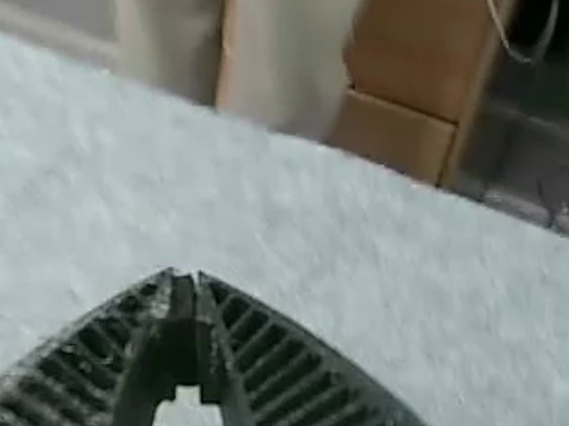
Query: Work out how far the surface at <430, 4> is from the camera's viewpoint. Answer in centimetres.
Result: About 109.4 centimeters
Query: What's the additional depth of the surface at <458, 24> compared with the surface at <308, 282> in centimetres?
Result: About 62.3 centimeters
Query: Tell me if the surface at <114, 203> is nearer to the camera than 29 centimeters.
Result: No
